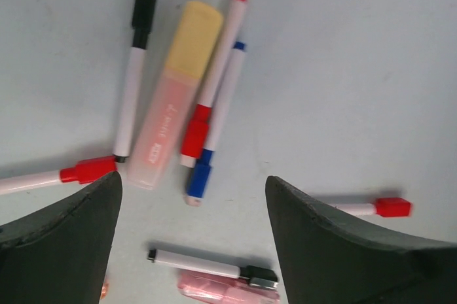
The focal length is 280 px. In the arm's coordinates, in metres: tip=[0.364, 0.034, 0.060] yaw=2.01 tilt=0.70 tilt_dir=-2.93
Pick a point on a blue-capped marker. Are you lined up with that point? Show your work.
Blue-capped marker: at (202, 169)
Going straight down, the gripper lands at: (182, 165)
Error right in the picture ≈ 0.014 m
Error up in the picture ≈ -0.004 m
Picture right, in the arm's axes = (cos(yaw), sin(yaw)) = (cos(2.01), sin(2.01)) = (-0.425, 0.905)
Picture up, in the arm's axes = (-sin(yaw), cos(yaw)) = (-0.905, -0.425)
Move = error right * picture right + error up * picture up = 0.014 * (-0.425, 0.905) + (-0.004) * (-0.905, -0.425) = (-0.002, 0.014) m
Target = tip + move = (0.364, 0.034) + (-0.002, 0.014) = (0.362, 0.048) m
Distance to move = sqrt((-0.002)^2 + 0.014^2) = 0.014 m
Lined up (within 0.02 m)? 0.014 < 0.02, so yes
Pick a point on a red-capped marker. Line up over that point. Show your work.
Red-capped marker: at (90, 169)
Going straight down, the gripper lands at: (182, 165)
Error right in the picture ≈ -0.057 m
Error up in the picture ≈ -0.001 m
Picture right, in the arm's axes = (cos(yaw), sin(yaw)) = (cos(2.01), sin(2.01)) = (-0.425, 0.905)
Picture up, in the arm's axes = (-sin(yaw), cos(yaw)) = (-0.905, -0.425)
Move = error right * picture right + error up * picture up = -0.057 * (-0.425, 0.905) + (-0.001) * (-0.905, -0.425) = (0.025, -0.051) m
Target = tip + move = (0.364, 0.034) + (0.025, -0.051) = (0.389, -0.017) m
Distance to move = sqrt(0.025^2 + (-0.051)^2) = 0.057 m
Lined up already (within 0.02 m)? 0.057 >= 0.02, so no
